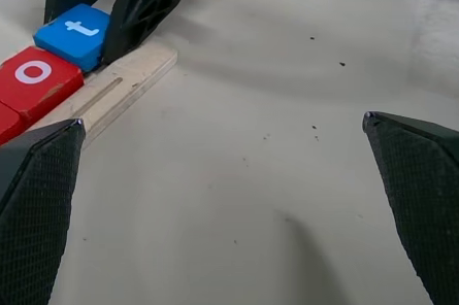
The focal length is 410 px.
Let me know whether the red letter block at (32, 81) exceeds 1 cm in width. Yes.
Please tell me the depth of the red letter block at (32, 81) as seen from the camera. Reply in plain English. The distance from the camera to the red letter block at (32, 81) is 0.161 m.
